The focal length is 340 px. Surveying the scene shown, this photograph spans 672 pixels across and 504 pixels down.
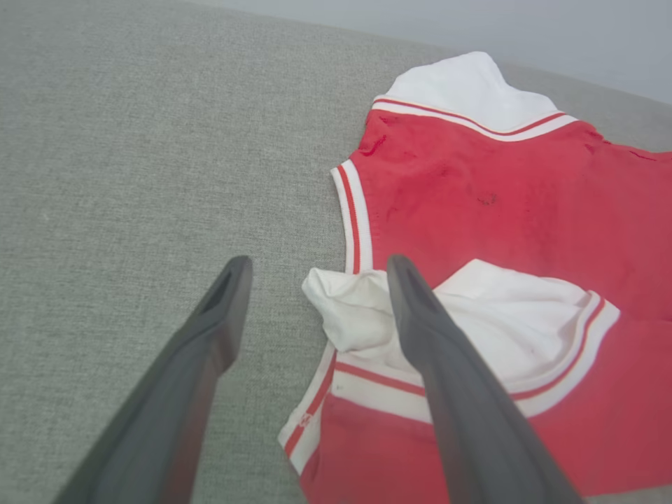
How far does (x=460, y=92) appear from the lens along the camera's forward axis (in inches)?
10.90

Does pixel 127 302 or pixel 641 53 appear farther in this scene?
pixel 641 53

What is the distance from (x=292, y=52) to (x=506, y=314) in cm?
26.4

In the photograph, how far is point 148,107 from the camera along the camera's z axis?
0.727ft

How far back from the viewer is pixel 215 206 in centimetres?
19.2

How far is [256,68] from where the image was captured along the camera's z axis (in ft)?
0.866

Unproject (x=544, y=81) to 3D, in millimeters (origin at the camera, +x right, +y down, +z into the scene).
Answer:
(217, -178, 347)

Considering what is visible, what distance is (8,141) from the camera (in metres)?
0.191

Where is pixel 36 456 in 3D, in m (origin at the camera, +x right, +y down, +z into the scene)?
(-0.116, 0.079, 0.127)

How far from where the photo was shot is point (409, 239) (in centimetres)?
19.8

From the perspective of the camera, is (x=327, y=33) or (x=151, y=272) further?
(x=327, y=33)

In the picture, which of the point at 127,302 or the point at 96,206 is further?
the point at 96,206

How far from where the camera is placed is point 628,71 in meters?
0.548

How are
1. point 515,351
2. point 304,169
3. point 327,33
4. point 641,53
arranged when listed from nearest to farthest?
point 515,351
point 304,169
point 327,33
point 641,53

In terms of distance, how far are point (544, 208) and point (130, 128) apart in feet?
0.904

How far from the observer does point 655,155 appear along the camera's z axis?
0.985ft

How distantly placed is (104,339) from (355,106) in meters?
0.220

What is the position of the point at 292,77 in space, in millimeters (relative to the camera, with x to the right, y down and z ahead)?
(-34, -138, 266)

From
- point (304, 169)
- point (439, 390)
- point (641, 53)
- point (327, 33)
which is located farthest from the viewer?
point (641, 53)

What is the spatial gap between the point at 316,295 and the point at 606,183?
0.253 meters

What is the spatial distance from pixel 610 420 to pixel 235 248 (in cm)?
20.7

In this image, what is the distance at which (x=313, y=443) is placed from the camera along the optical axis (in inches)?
5.77

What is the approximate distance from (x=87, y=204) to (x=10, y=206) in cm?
3.8
